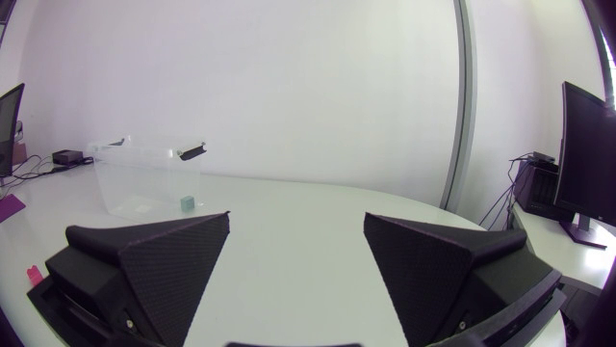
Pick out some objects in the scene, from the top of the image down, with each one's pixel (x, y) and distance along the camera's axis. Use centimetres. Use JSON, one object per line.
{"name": "clear plastic bin", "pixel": [145, 178], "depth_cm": 37.6}
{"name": "teal cube", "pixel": [187, 202], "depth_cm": 46.6}

